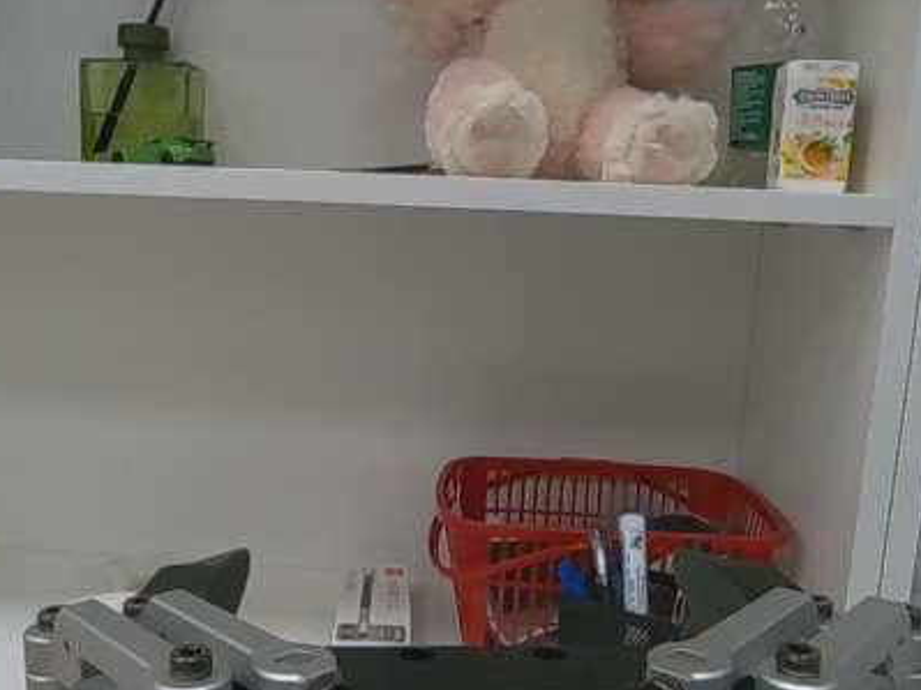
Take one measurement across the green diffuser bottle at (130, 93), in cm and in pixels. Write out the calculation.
Actual span ≈ 9.7 cm
Endpoints: (81, 93), (204, 93)
Span in the image = 204 − 81 = 123 px
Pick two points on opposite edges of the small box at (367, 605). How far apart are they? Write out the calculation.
Actual span ≈ 5.5 cm
Endpoints: (338, 605), (409, 605)
Span in the image = 409 − 338 = 71 px
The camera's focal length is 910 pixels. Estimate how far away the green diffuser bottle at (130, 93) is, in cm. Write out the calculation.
Depth = focal length × actual span / span in the image = 910 × 9.7 / 123 = 71.8 cm
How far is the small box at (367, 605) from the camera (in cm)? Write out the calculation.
Depth = focal length × actual span / span in the image = 910 × 5.5 / 71 = 70.5 cm
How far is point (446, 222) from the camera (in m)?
0.763
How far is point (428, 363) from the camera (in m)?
0.784
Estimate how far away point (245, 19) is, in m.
0.746
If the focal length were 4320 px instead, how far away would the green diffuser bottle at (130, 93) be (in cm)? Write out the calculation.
Depth = focal length × actual span / span in the image = 4320 × 9.7 / 123 = 340.7 cm
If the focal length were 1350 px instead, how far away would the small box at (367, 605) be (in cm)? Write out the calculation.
Depth = focal length × actual span / span in the image = 1350 × 5.5 / 71 = 104.6 cm
